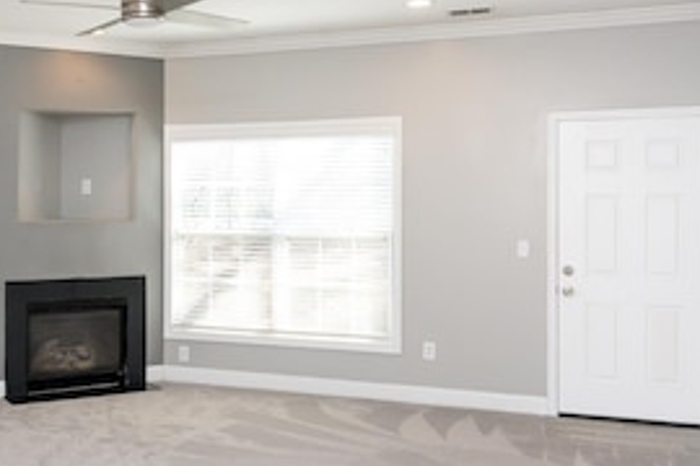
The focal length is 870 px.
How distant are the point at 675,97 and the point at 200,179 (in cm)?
323

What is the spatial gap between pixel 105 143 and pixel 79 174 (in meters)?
0.33

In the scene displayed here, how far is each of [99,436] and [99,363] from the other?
4.29ft

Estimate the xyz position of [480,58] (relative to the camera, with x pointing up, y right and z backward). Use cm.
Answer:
(119, 85, -616)

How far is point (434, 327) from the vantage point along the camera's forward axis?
6265 mm

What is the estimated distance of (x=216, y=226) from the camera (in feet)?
21.7

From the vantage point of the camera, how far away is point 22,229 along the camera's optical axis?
5.90 meters

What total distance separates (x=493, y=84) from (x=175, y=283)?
8.98 feet

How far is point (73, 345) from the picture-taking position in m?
6.22

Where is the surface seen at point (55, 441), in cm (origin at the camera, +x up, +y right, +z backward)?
(-123, -173, -492)

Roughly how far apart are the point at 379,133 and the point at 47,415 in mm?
3007

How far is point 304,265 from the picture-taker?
6.51 metres

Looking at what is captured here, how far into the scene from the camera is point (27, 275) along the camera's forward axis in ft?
19.5

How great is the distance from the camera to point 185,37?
616 centimetres

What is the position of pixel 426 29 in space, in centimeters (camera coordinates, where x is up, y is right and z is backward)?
(140, 49, -613)

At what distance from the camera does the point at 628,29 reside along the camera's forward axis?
19.5ft

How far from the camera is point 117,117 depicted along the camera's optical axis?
21.6 feet

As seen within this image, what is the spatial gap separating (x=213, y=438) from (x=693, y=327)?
3.07 metres
